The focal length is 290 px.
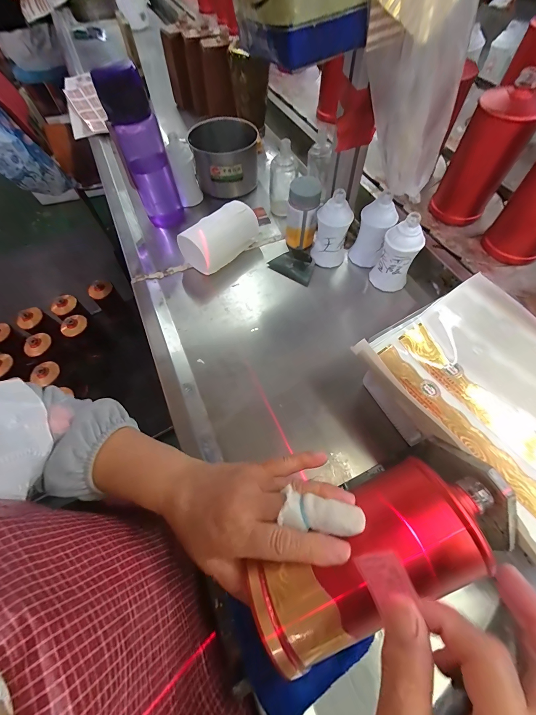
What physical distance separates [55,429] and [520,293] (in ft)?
2.095

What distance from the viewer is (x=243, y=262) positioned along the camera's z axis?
533 mm

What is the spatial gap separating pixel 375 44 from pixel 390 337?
305mm

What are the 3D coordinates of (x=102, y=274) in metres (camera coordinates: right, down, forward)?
(-0.820, -0.409, 1.439)

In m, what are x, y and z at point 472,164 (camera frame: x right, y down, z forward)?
(0.321, -0.304, 0.456)

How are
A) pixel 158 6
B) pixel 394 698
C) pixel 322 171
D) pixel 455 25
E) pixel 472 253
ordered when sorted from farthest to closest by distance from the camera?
pixel 158 6 > pixel 322 171 > pixel 472 253 > pixel 455 25 > pixel 394 698

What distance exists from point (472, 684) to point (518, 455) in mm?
254

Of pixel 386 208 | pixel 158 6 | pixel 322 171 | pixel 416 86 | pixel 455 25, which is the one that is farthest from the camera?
pixel 158 6

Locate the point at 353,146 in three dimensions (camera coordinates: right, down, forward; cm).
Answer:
(12.6, -31.3, 43.1)

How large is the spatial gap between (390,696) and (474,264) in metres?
0.537

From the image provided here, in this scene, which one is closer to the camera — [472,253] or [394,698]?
[394,698]

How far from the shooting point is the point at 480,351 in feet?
1.190

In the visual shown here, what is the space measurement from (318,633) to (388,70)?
20.77 inches

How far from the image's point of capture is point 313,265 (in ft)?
1.689

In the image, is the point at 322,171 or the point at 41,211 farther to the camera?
the point at 41,211

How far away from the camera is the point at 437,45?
0.882 feet

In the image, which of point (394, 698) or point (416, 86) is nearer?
point (394, 698)

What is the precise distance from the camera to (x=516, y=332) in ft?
1.217

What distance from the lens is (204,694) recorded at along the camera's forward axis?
9.16 inches

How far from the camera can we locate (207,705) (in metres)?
0.229

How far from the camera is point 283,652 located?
0.669 ft

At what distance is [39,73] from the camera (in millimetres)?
1481

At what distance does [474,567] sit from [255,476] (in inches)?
6.46
